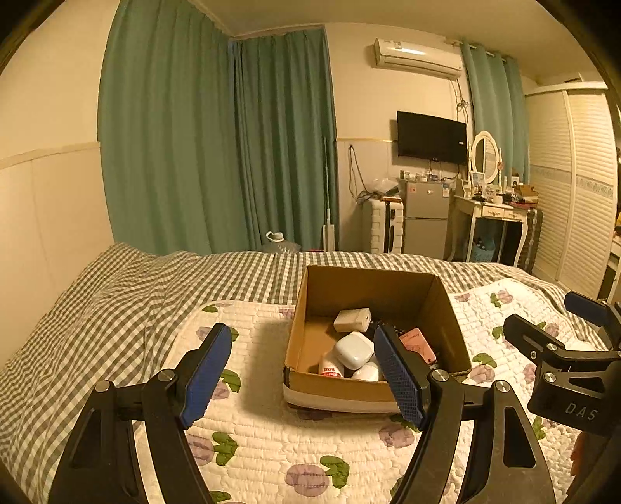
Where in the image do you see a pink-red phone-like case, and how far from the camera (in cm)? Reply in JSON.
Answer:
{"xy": [417, 344], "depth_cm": 27.7}

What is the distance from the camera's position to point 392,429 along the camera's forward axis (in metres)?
0.241

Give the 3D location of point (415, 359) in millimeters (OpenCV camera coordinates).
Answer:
(46, 38, 83)

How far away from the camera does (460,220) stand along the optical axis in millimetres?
1863

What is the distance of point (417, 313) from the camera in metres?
0.389

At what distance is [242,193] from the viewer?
2211 mm

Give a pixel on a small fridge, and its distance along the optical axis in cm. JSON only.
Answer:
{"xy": [425, 217], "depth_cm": 171.7}

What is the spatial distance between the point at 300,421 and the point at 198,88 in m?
1.915

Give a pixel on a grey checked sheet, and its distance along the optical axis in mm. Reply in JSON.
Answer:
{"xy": [117, 295], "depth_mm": 381}

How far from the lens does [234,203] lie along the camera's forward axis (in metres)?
2.053

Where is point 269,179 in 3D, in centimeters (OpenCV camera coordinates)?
(-30.5, -82.8, 218.5)

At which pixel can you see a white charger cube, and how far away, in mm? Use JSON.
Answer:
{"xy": [352, 319], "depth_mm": 369}

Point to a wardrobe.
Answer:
(571, 186)

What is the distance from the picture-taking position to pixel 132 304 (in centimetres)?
36.3

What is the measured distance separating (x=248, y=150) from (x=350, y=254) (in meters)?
1.900

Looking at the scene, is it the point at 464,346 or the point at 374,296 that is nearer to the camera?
the point at 464,346

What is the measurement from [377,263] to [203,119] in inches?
63.37

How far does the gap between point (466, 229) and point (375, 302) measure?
6.655ft

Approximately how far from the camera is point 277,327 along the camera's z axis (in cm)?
40.4

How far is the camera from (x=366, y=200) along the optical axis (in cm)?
186.5

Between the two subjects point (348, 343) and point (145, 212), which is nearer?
point (348, 343)

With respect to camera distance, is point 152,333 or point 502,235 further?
point 502,235

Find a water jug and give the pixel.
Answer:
(278, 242)
